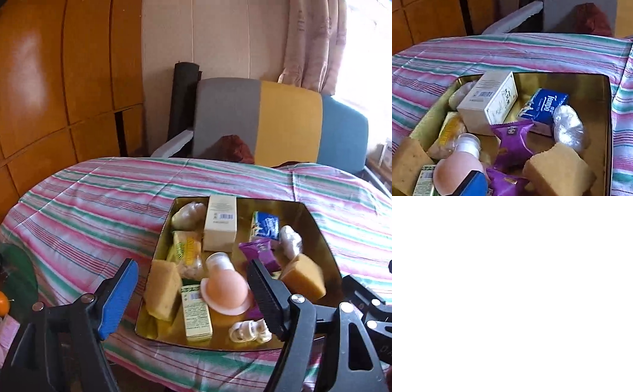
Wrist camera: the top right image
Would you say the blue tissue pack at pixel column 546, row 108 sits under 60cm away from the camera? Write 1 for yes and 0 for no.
1
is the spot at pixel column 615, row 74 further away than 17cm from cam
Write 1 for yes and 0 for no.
1
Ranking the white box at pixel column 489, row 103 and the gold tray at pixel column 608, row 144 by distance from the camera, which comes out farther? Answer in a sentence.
It's the white box.
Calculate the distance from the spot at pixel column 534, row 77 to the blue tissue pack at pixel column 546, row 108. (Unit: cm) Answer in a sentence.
I get 7.6cm.
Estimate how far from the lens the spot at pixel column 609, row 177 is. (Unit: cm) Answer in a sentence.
Its depth is about 18.2cm.
